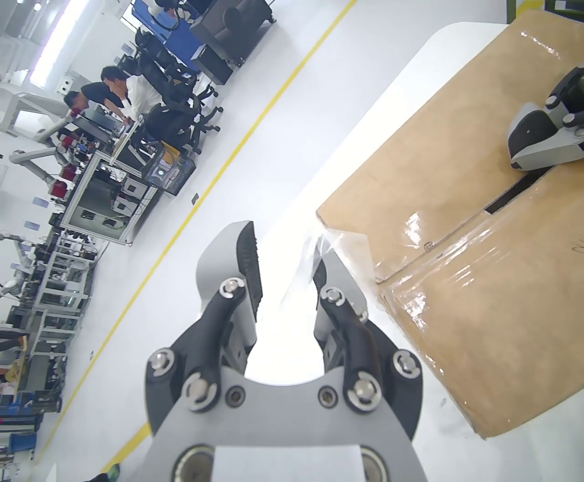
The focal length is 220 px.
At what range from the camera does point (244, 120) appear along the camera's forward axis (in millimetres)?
2213

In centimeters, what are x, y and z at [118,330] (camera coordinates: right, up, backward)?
(-188.3, -99.6, -238.4)

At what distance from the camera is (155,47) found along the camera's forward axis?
2.52 metres

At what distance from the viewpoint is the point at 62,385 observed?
3057 mm

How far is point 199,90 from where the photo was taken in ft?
11.07

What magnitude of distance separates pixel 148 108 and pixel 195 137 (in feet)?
1.80

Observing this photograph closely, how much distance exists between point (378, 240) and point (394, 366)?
158 mm

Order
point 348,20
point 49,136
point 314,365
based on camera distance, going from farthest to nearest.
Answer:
point 49,136 → point 348,20 → point 314,365

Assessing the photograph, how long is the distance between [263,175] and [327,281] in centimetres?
169.3

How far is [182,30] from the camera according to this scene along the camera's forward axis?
3.38 meters

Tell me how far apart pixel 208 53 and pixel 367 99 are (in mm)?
2559

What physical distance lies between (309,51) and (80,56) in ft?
15.14

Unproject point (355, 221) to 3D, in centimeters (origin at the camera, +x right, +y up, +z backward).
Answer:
(7.5, 2.3, -22.9)

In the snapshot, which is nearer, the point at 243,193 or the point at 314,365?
the point at 314,365

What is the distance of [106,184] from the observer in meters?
2.95

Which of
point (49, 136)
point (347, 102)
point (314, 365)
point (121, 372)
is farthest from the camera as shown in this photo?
point (49, 136)

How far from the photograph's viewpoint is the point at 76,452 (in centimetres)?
211.7

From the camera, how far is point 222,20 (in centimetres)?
234.1

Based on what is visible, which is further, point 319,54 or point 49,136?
point 49,136

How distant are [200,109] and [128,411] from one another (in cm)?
320.8

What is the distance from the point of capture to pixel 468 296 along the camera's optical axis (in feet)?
0.51

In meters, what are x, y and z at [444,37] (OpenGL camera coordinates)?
(0.331, 0.425, -0.405)

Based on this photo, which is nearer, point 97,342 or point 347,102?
point 347,102
